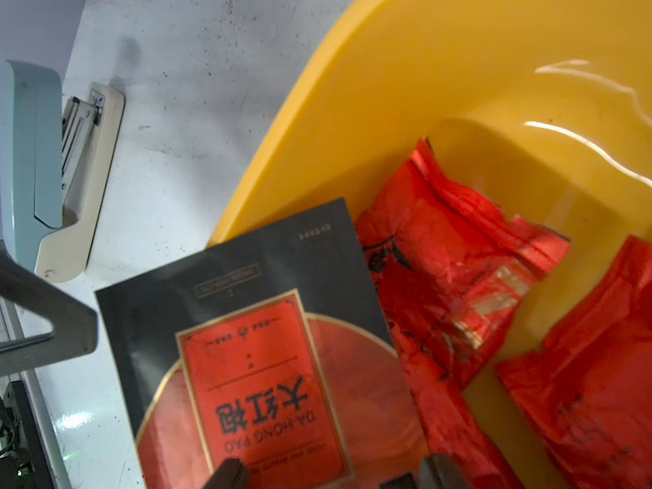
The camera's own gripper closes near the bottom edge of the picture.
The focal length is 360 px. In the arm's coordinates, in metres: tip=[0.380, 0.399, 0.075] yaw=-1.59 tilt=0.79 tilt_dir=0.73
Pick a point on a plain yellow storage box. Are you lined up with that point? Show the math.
Plain yellow storage box: pixel (630, 94)
Where the gripper would land, going straight down: (334, 474)
Offset right in the picture ≈ 0.068 m
Offset up in the picture ≈ 0.092 m
Picture right, in the arm's axes = (cos(yaw), sin(yaw)) = (cos(-1.59), sin(-1.59)) = (-0.019, -1.000)
Picture up, in the arm's axes = (-sin(yaw), cos(yaw)) = (1.000, -0.019)
Move = offset right × picture right + offset up × picture up = 0.068 × (-0.019, -1.000) + 0.092 × (1.000, -0.019) = (0.091, -0.070) m
Target = tip + move = (0.380, 0.399) + (0.091, -0.070) = (0.471, 0.329) m
Distance to move = √(0.091² + (-0.070)²) = 0.115 m
Lined up (within 0.02 m)? 0.115 ≥ 0.02, so no
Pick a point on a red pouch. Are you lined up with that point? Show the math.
Red pouch: pixel (455, 261)
Where the gripper would land, going straight down: (334, 474)
Offset right in the picture ≈ 0.026 m
Offset up in the picture ≈ 0.055 m
Picture right, in the arm's axes = (cos(yaw), sin(yaw)) = (cos(-1.59), sin(-1.59)) = (-0.019, -1.000)
Picture up, in the arm's axes = (-sin(yaw), cos(yaw)) = (1.000, -0.019)
Move = offset right × picture right + offset up × picture up = 0.026 × (-0.019, -1.000) + 0.055 × (1.000, -0.019) = (0.055, -0.027) m
Target = tip + move = (0.380, 0.399) + (0.055, -0.027) = (0.435, 0.372) m
Distance to move = √(0.055² + (-0.027)²) = 0.061 m
Lined up (within 0.02 m)? 0.061 ≥ 0.02, so no
